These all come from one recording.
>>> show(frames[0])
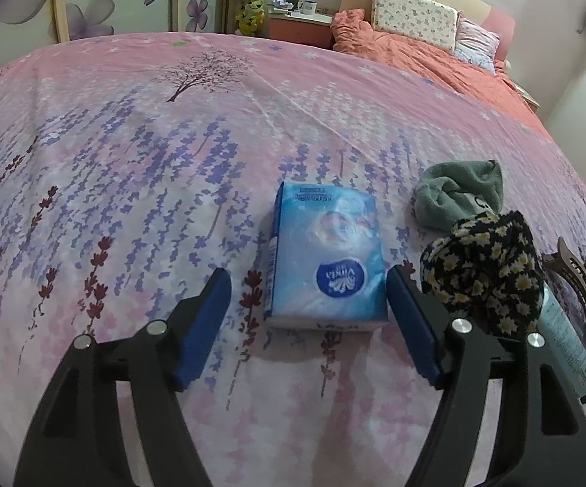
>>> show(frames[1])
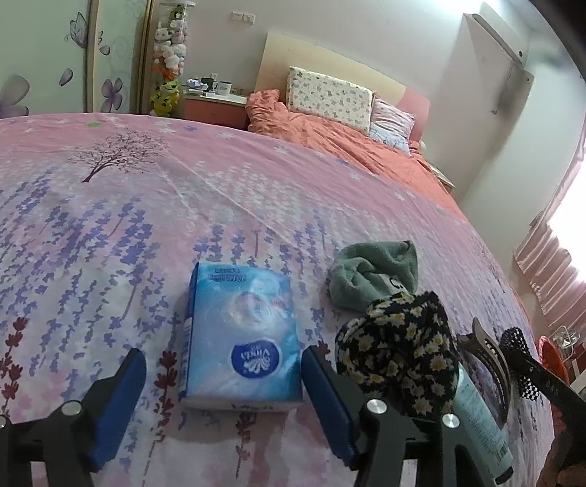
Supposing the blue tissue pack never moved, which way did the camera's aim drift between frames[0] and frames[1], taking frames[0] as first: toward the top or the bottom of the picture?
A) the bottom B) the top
B

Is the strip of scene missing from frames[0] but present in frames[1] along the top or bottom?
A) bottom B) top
B

